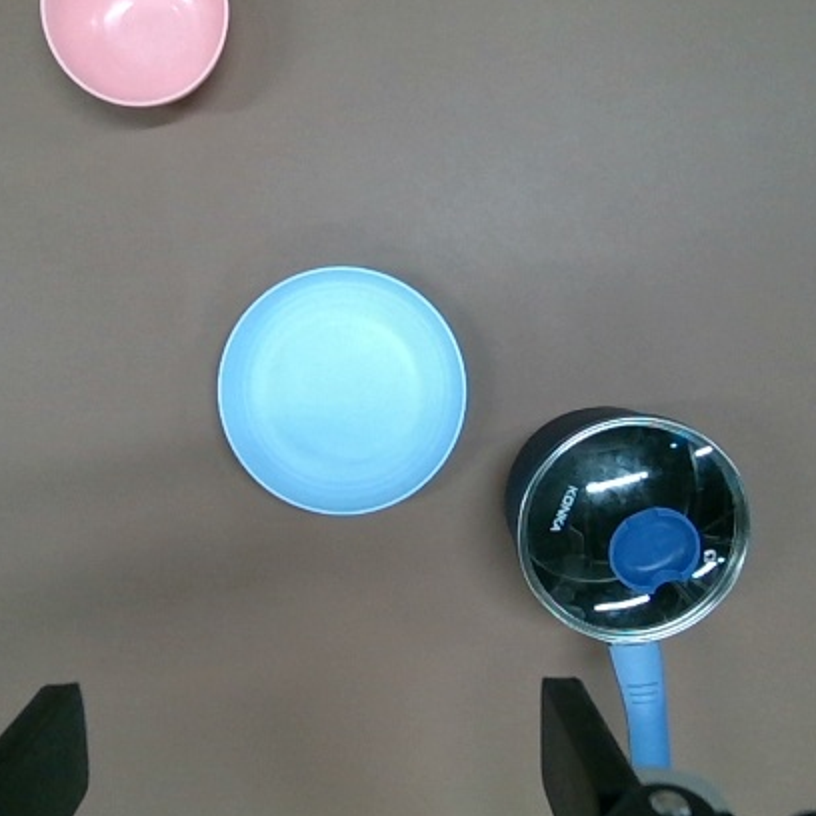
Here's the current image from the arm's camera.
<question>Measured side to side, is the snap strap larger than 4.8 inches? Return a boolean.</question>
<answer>No snap strap visible.</answer>
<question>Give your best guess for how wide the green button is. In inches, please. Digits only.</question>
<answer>Green button not visible.</answer>
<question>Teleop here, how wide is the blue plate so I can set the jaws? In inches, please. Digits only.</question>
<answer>7.9</answer>
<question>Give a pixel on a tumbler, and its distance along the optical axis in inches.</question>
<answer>Not in the image.</answer>
